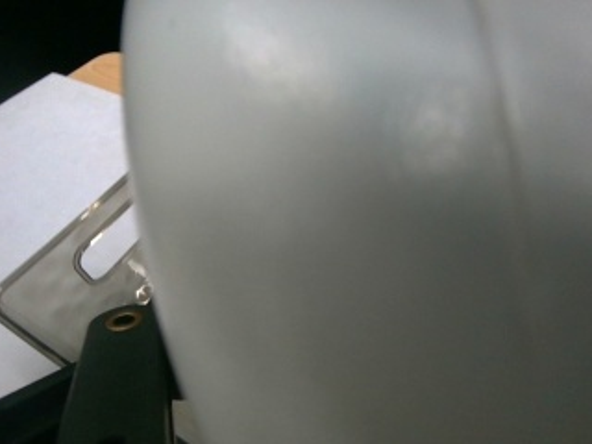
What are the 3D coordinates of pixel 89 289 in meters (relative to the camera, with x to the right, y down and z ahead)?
(-0.110, 0.036, 0.216)

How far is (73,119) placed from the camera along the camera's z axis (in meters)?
0.365

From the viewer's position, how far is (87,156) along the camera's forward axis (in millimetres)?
334

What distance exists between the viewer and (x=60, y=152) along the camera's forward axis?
33.8 cm

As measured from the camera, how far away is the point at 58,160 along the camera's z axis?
33.2 centimetres

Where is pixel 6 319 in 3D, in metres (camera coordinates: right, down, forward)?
(-0.116, 0.039, 0.162)

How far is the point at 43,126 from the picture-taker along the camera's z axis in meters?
0.360

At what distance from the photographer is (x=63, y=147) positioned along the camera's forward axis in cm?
34.2

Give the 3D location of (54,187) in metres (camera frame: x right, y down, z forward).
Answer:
(-0.187, -0.027, 0.313)

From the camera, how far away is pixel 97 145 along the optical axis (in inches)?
13.47

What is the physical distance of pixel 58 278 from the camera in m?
0.194

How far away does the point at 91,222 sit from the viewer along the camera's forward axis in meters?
0.196
